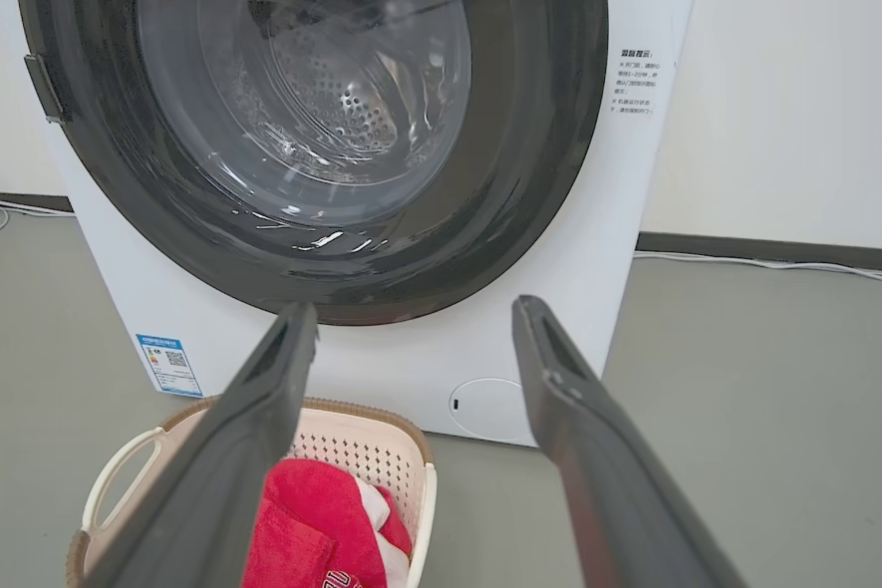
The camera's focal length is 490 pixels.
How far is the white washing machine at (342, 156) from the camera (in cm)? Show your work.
Real span ≈ 64.0 cm
Opposite edges: (55, 156), (655, 156)
Span in pixels = 655 - 55 = 600 px
Depth = focal length × real span / span in pixels = 490 × 64.0 / 600 = 52.3 cm
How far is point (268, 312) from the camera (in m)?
0.575
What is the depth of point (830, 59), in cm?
83.9
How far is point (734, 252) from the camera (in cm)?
107.6
